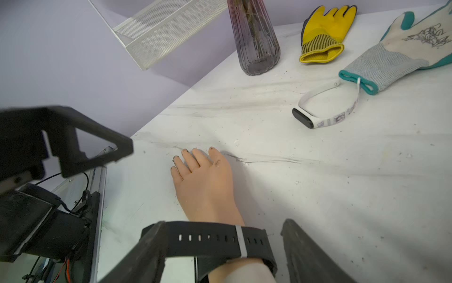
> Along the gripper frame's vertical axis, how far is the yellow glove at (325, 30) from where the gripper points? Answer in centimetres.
13.1 centimetres up
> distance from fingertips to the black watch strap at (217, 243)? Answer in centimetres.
2.7 centimetres
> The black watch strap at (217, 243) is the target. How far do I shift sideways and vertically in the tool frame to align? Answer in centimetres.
0.5 centimetres to the left / 2.5 centimetres down
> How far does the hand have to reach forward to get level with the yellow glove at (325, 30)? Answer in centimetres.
34.7 centimetres
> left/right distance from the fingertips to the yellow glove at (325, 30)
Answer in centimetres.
22.1 centimetres to the right
